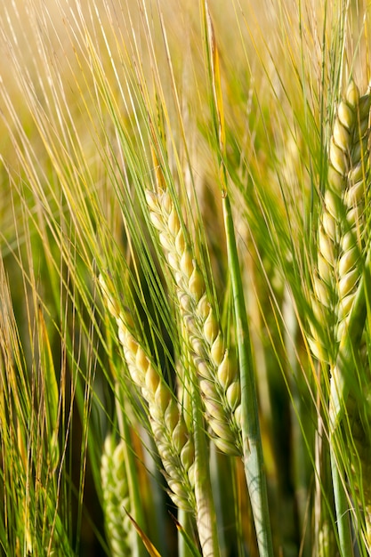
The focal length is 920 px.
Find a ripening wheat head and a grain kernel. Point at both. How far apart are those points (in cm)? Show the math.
Ripening wheat head: pixel (201, 326), depth ≈ 23.6 cm
Grain kernel: pixel (225, 372), depth ≈ 23.4 cm
Gap across the image ≈ 1.3 cm
Depth gap = 23.6 − 23.4 = 0.2 cm
Distance = √(gap across the image² + depth gap²) = √(1.3² + 0.2²) = 1.3 cm
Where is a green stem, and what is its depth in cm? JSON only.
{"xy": [341, 507], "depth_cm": 22.9}
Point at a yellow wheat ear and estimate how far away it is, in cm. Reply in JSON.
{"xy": [159, 410], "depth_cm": 24.2}
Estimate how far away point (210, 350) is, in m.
0.236
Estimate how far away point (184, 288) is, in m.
0.237
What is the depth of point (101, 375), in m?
0.318
